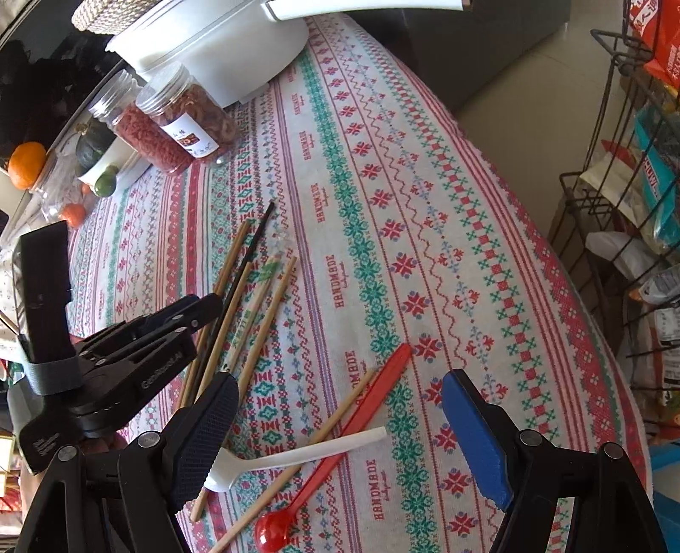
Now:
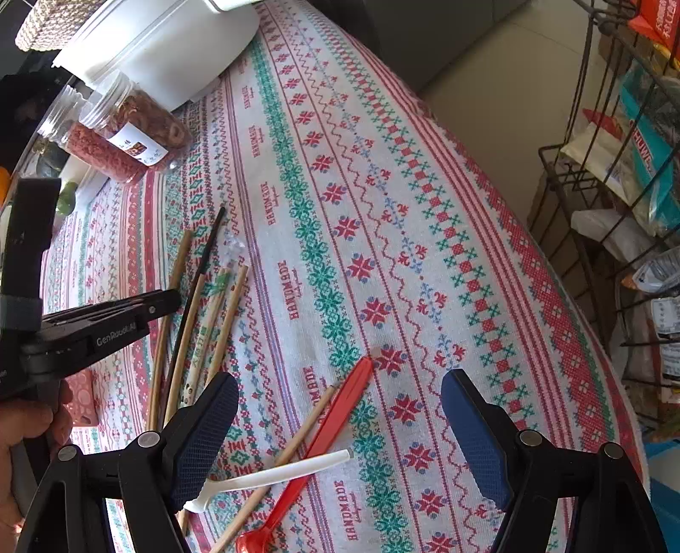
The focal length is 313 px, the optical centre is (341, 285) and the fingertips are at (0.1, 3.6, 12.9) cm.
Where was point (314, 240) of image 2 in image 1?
[361, 238]
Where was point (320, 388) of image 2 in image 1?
[360, 371]
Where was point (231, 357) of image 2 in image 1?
[273, 341]
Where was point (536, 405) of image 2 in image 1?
[553, 392]
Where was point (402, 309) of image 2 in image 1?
[439, 303]
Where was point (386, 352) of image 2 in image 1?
[423, 341]
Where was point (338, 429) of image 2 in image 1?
[375, 410]
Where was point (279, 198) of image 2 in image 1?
[328, 199]
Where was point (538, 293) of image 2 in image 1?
[557, 296]
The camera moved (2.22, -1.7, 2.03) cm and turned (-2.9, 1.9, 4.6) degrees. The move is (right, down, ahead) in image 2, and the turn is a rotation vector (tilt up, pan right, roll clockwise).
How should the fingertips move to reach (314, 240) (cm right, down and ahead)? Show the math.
In image 1: (361, 238)
Lens distortion: small
Without the rotation = (361, 238) rotated by (2.9, -1.9, -4.6) degrees = (346, 221)
Parallax in x = 346 − 314 = 32 px
Pixels from centre = 346 − 341 = 5 px
Depth = (focal length × move right − pixels from centre × move ahead) ÷ parallax = (313 × 2.22 − 5 × 2.03) ÷ 32 = (694.86 − 10.15) ÷ 32 = 684.71 ÷ 32 = 21.4 cm
Right of the camera = (x − centre x) × depth ÷ focal length = (314 − 341) × 21.4 ÷ 313 = -1.8 cm
Down from the camera = (y − centre y) × depth ÷ focal length = (240 − 285) × 21.4 ÷ 313 = -3.1 cm
Offset = (right, down, depth) − fingertips = (-1.8, -3.1, 21.4) − (0.1, 3.6, 12.9) = (-1.9, -6.7, 8.5) cm
Between the fingers? no
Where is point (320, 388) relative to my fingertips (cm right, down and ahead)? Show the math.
In image 1: (360, 371)
Lens distortion: small
Without the rotation = (360, 371) rotated by (2.9, -1.9, -4.6) degrees = (356, 353)
Parallax in x = 356 − 320 = 36 px
Pixels from centre = 356 − 341 = 15 px
Depth = (focal length × move right − pixels from centre × move ahead) ÷ parallax = (313 × 2.22 − 15 × 2.03) ÷ 36 = (694.86 − 30.45) ÷ 36 = 664.41 ÷ 36 = 18.5 cm
Right of the camera ≈ -1.3 cm
Down from the camera ≈ 6.3 cm
Offset = (right, down, depth) − fingertips = (-1.3, 6.3, 18.5) − (0.1, 3.6, 12.9) = (-1.4, 2.7, 5.6) cm
Between the fingers? no
